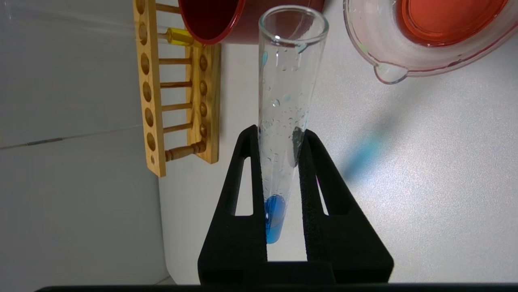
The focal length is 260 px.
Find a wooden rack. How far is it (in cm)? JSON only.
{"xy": [200, 61], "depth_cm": 33.2}
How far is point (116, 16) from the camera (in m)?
0.42
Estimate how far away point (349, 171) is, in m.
0.22
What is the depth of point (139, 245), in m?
0.60
